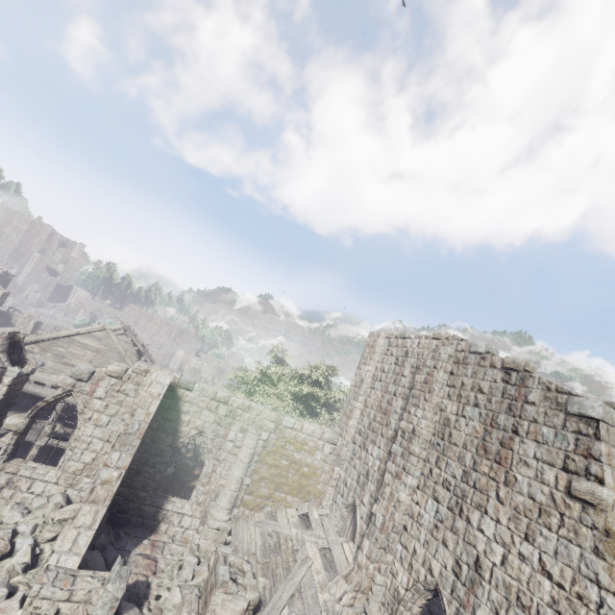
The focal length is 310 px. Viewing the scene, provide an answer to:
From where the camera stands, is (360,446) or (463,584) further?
(360,446)

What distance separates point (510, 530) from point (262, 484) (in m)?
10.0

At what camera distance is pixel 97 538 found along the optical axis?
10.7 meters

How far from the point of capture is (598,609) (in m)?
6.13

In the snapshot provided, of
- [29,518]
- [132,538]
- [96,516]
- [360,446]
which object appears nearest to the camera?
[96,516]

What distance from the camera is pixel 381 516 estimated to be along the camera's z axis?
11.2 metres

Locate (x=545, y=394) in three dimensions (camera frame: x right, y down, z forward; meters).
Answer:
(6.71, 2.45, 8.67)

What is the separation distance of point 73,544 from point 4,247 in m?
98.3

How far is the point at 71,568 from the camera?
8.35m

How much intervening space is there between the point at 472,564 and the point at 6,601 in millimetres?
11815

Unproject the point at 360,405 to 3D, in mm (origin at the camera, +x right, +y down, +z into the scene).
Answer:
(2799, 5120, 16141)

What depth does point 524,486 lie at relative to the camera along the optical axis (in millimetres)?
8156

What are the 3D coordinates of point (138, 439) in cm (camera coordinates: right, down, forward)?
(-572, 448, 1042)

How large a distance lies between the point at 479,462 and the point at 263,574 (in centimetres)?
864

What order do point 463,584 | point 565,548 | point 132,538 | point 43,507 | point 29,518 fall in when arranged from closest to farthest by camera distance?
point 565,548 → point 463,584 → point 29,518 → point 43,507 → point 132,538

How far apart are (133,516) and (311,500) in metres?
7.83

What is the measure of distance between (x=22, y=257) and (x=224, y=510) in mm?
98007

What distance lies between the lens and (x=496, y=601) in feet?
25.0

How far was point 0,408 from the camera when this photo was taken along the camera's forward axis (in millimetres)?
11414

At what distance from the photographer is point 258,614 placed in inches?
383

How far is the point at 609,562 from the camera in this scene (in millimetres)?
6203

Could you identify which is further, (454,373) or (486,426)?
(454,373)

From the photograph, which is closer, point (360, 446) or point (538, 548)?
point (538, 548)
